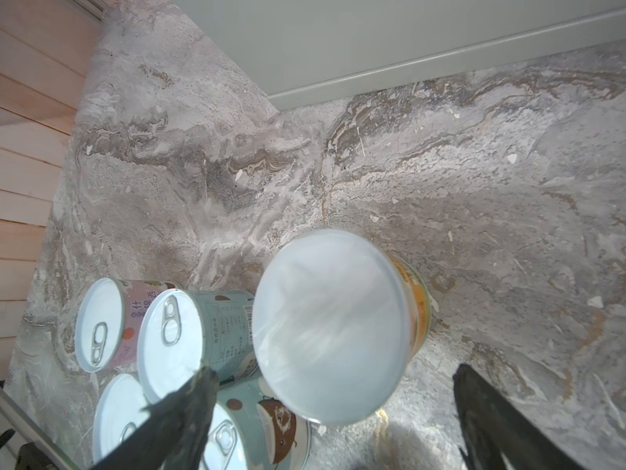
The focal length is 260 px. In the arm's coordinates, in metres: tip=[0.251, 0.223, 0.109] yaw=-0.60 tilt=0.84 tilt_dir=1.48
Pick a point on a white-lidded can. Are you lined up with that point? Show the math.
White-lidded can: pixel (328, 325)
Going straight down, the gripper lands at: (341, 372)
Offset right in the image ≈ -0.005 m
Offset up in the image ≈ 0.017 m
Image right, in the arm's axes = (cos(yaw), sin(yaw)) = (cos(-0.60), sin(-0.60)) = (0.825, -0.565)
Image up, in the arm's axes = (-sin(yaw), cos(yaw)) = (0.565, 0.825)
Move = offset right × image right + offset up × image up = -0.005 × (0.825, -0.565) + 0.017 × (0.565, 0.825) = (0.005, 0.017) m
New position = tip + move = (0.251, 0.223) + (0.005, 0.017) = (0.256, 0.240) m
Length of the move = √(0.005² + 0.017²) = 0.018 m
Lined up (within 0.02 m)? 0.018 < 0.02, so yes
